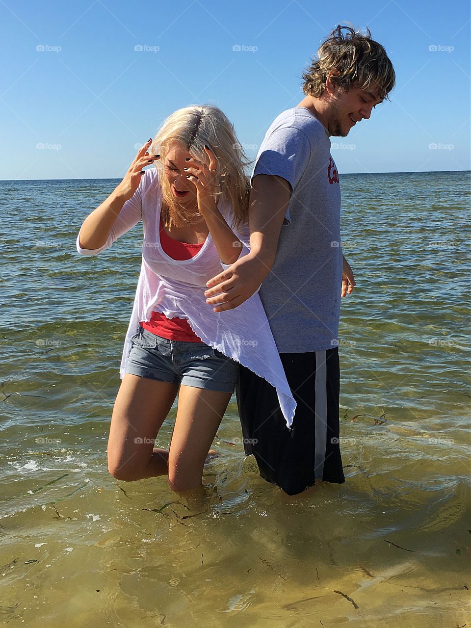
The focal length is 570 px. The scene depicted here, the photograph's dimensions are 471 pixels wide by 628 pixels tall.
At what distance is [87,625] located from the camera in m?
2.33

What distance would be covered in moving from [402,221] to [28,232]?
1184 cm

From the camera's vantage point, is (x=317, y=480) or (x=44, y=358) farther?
(x=44, y=358)

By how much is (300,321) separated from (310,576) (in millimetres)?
1202

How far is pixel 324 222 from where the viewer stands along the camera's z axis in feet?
8.97

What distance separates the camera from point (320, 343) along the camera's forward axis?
2832mm

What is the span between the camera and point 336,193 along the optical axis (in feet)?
9.20

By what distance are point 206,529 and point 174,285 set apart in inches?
52.4

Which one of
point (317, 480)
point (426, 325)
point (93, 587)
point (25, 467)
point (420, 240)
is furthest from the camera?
point (420, 240)

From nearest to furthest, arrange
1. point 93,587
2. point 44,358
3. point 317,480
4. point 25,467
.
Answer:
point 93,587 → point 317,480 → point 25,467 → point 44,358

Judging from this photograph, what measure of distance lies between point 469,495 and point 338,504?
31.4 inches

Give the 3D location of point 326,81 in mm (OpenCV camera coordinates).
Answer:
(427, -1091, 2658)

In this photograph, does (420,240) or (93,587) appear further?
(420,240)

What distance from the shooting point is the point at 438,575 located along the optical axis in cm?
263

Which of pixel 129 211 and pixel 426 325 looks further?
pixel 426 325

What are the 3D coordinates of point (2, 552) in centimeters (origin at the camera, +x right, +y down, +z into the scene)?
(-117, 119, 284)

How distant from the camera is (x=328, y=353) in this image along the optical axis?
289 centimetres

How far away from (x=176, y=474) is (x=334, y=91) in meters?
2.10

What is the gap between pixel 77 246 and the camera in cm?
303

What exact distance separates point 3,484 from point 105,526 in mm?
868

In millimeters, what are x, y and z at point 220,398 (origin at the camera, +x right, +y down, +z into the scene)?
(-81, 443, 2986)

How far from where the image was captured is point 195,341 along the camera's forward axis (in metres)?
2.99

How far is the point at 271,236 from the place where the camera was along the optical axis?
235cm
